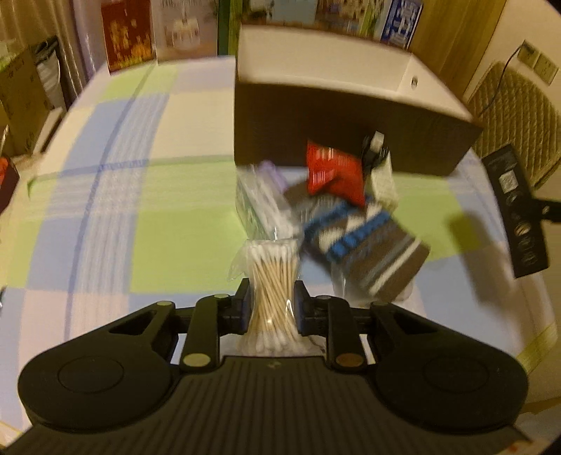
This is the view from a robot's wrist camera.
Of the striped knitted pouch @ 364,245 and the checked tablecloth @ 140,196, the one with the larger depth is the checked tablecloth.
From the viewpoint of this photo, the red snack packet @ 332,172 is 0.23 m away.
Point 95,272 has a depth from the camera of 0.22 m.
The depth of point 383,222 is 0.24 m.
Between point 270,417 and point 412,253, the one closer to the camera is point 270,417.
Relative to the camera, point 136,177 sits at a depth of 0.29 m.
